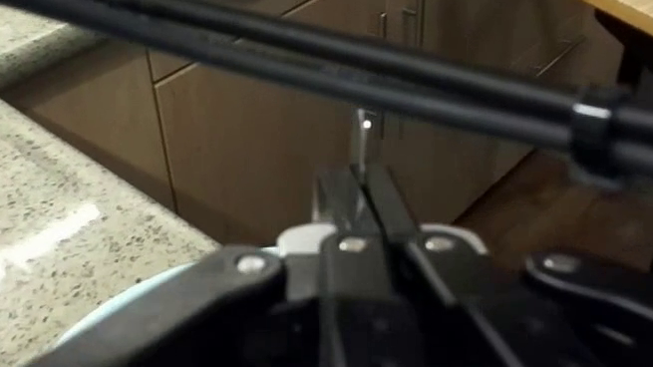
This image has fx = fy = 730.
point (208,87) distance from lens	0.798 m.
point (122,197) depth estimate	0.422 m.
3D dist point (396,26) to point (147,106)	0.449 m.
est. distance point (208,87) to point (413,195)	0.633 m.
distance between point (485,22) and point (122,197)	0.974 m.
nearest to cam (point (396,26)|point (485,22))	Point (396,26).
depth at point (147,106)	0.737 m.
